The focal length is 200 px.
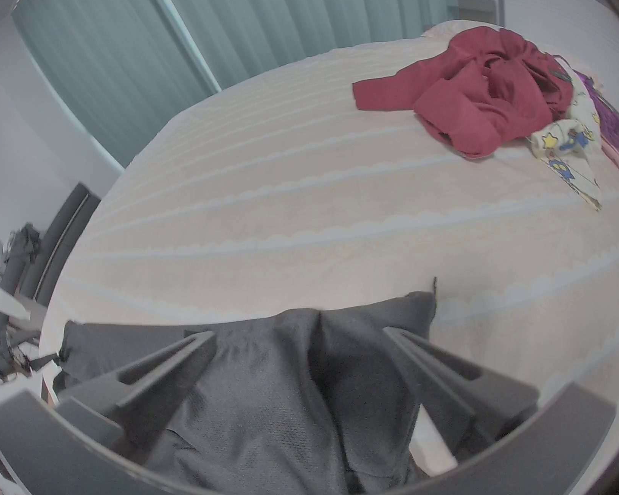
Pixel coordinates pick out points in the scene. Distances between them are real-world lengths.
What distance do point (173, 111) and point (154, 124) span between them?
0.859 ft

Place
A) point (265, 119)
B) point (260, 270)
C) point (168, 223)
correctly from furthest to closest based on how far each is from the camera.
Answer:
point (265, 119), point (168, 223), point (260, 270)

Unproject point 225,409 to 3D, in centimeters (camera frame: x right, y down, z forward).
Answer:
(-5.4, 11.1, 10.4)

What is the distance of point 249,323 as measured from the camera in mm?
152

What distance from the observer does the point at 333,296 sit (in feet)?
0.49

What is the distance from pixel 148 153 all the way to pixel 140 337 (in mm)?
863

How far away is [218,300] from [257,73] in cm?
146.7

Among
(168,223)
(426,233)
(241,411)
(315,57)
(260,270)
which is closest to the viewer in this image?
(241,411)

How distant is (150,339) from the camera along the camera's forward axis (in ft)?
0.53

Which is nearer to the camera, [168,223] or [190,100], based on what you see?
[168,223]

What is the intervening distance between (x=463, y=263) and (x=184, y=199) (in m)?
0.38

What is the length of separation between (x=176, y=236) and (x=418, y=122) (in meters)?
0.38

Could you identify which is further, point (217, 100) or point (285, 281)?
point (217, 100)

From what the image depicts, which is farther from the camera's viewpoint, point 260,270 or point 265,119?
point 265,119

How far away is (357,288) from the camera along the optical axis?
14.7 centimetres

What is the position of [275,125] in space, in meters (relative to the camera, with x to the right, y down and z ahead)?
(-0.062, -0.233, 0.333)

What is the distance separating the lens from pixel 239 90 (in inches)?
25.91

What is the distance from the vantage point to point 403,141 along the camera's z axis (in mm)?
213

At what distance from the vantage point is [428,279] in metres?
0.13

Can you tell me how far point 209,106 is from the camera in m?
0.67

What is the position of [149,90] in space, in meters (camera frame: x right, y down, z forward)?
(-1.225, -1.208, 0.949)

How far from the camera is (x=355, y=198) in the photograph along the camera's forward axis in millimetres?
189

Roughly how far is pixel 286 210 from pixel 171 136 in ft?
2.68
